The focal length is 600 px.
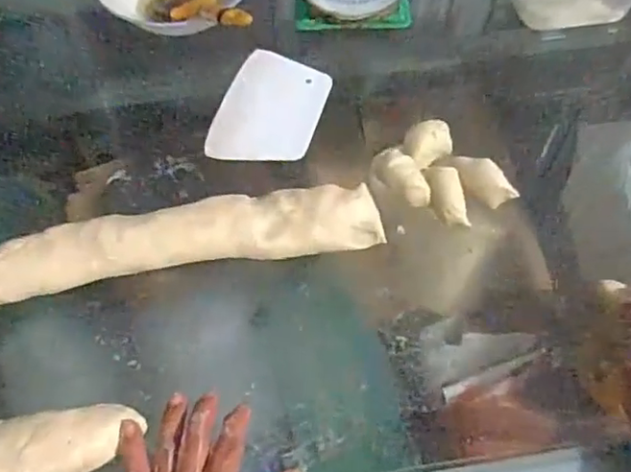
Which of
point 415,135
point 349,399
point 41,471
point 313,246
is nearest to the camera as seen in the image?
point 41,471

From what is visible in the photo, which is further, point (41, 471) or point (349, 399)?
point (349, 399)

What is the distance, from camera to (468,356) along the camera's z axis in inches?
39.32

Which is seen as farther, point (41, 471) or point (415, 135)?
point (415, 135)

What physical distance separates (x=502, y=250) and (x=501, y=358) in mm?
202

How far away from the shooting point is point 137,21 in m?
0.64

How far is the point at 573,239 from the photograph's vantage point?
116.3 cm

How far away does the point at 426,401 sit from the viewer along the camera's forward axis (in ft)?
3.27

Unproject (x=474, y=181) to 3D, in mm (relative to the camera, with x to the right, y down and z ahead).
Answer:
(144, -49, 550)

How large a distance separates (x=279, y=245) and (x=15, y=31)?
1.758 feet

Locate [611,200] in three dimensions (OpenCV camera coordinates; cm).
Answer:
(52.7, -6.2, 109.6)

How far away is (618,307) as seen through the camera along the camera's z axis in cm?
48.0

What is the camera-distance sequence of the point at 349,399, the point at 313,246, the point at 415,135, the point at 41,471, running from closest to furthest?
the point at 41,471, the point at 313,246, the point at 415,135, the point at 349,399

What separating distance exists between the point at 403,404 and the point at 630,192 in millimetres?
534

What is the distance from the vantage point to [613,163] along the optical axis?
108.9cm

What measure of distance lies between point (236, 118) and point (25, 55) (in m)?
0.41

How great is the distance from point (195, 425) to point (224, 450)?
2.7cm

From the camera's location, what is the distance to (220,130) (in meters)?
0.59

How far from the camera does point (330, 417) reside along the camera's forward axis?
1.05m

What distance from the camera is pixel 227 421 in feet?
1.40

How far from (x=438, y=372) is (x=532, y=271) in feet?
0.95

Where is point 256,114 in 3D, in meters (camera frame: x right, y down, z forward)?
(-0.059, -0.120, 0.598)

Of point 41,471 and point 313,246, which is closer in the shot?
point 41,471
